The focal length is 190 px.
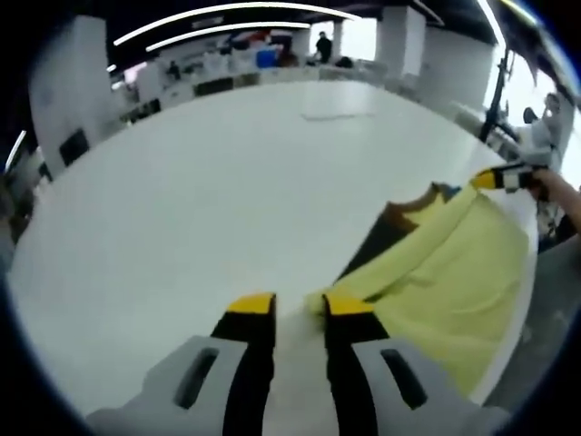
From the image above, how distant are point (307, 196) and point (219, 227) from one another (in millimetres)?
108

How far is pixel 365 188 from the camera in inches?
9.59

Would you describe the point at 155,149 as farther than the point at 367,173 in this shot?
Yes

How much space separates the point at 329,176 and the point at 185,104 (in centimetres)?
78.2

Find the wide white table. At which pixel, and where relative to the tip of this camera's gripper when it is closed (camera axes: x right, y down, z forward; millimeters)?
(226,200), offset (-85, -67, 103)

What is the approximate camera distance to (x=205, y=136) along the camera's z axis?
0.37 meters

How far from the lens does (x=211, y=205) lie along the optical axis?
221 mm

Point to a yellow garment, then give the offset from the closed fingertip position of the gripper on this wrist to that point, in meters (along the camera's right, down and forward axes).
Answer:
[437, 272], offset (0.142, 0.009, 0.025)

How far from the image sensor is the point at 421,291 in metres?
0.14

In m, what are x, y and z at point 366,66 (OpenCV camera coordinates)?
(1.110, -2.358, 2.294)

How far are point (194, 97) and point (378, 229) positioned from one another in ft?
7.70

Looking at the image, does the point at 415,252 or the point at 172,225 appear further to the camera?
the point at 172,225

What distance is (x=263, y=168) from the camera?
0.895 feet

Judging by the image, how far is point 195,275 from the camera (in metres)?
0.16

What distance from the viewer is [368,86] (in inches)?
35.14

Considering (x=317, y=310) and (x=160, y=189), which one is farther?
(x=160, y=189)

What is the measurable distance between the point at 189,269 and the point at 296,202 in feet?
0.46

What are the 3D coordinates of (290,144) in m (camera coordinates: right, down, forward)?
(-0.011, -0.120, 0.324)

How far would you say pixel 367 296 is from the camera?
13.5 centimetres
